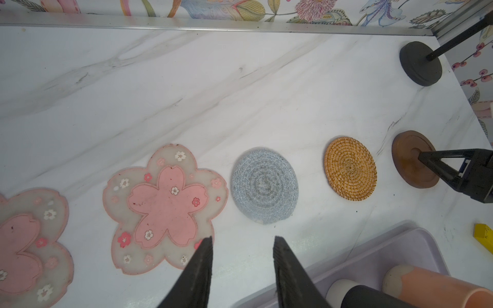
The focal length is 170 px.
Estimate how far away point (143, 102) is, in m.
0.255
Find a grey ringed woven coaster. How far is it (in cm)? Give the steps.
Location: (264, 182)
Endpoints: (233, 196), (295, 175)
Size in the image = √((295 − 233)² + (196 − 175)²) = 65 px
Physical size ≈ 10.4 cm
Distance = focal length × physical size / size in the image = 170 × 10.4 / 65 = 27.2 cm
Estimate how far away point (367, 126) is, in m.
0.346
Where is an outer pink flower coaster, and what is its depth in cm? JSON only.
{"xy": [163, 201], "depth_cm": 22.8}
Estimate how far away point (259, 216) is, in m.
0.250
